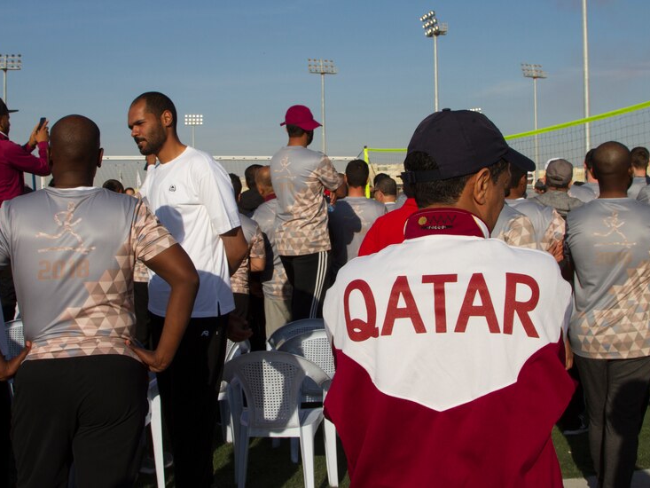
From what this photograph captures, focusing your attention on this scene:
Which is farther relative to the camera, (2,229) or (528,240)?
(528,240)

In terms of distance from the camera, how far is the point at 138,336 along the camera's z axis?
6.58 metres

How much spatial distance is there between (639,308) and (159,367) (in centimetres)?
293

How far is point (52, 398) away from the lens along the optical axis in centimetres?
296

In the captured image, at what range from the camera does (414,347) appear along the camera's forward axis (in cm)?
177

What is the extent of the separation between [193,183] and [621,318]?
269 cm

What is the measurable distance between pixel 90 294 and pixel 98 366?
0.31 meters

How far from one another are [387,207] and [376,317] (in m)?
7.08

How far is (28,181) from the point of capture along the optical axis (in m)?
8.70

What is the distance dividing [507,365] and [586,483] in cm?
381

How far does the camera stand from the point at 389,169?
19543 mm

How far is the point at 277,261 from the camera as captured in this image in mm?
7697

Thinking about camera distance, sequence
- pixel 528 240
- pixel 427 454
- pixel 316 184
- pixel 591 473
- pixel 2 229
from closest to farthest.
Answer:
pixel 427 454 < pixel 2 229 < pixel 528 240 < pixel 591 473 < pixel 316 184

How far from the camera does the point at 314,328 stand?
5.87 m

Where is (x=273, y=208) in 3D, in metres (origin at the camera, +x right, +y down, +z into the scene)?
(-0.57, -0.40, 8.00)

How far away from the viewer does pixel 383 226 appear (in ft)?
11.4

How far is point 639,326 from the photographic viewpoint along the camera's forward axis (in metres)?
4.40

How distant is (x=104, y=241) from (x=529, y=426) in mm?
2017

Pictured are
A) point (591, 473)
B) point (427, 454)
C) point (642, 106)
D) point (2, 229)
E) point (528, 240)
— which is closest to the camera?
point (427, 454)

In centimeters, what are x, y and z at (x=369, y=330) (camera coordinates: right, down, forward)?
(11, 22, 183)

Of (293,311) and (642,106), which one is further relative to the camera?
(642,106)

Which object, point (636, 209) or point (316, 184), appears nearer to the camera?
point (636, 209)

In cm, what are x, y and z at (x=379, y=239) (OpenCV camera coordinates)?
(26, -2, 346)
